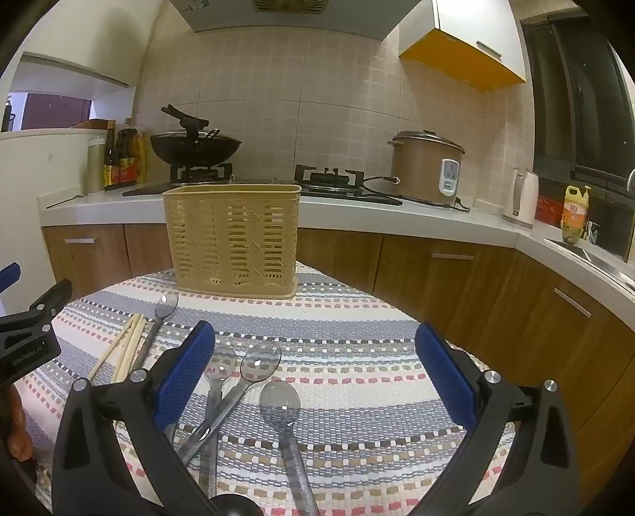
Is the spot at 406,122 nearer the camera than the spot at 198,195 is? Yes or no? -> no
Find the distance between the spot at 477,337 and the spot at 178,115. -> 123.1 cm
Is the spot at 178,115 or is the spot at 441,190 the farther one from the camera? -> the spot at 441,190
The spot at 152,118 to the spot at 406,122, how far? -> 118.4 cm
